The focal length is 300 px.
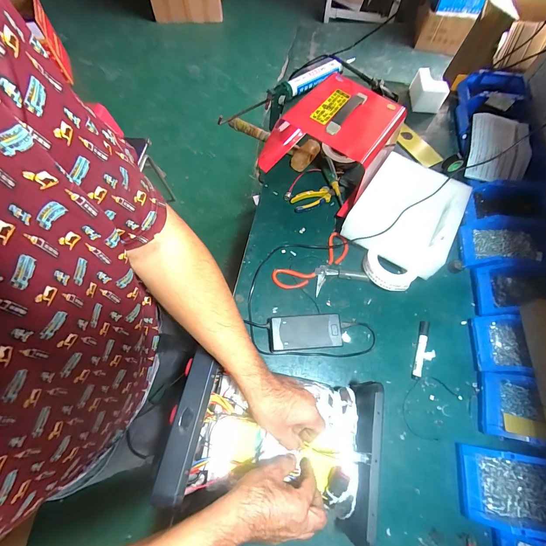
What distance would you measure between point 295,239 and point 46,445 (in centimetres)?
62.2

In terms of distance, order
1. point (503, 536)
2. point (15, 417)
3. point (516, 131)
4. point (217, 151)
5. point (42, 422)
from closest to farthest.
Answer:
point (15, 417) → point (42, 422) → point (503, 536) → point (516, 131) → point (217, 151)

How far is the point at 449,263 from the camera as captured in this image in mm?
734

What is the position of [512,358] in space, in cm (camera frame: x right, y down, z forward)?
(49.4, 17.7, 61.3)

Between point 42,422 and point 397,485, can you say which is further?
point 397,485

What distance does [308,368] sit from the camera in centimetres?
63.3

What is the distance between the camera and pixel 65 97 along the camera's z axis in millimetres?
200

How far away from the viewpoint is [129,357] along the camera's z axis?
1.049 feet

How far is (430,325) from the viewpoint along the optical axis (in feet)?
2.224

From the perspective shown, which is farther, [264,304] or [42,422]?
[264,304]

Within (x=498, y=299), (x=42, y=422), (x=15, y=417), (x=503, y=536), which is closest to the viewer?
(x=15, y=417)

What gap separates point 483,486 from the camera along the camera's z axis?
1.722ft

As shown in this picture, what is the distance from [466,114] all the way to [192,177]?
1.321 m

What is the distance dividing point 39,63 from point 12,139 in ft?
0.220

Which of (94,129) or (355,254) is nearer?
(94,129)

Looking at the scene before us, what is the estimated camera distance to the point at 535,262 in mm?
687

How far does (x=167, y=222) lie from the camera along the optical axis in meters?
0.314

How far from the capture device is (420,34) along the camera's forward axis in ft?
7.128

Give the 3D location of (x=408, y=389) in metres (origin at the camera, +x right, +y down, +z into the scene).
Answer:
(0.282, 0.244, 0.620)

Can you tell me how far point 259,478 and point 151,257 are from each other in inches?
12.26

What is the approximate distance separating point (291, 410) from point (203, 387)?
146 mm

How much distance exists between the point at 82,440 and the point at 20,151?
0.253 metres

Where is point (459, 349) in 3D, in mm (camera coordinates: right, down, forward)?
(409, 168, 651)
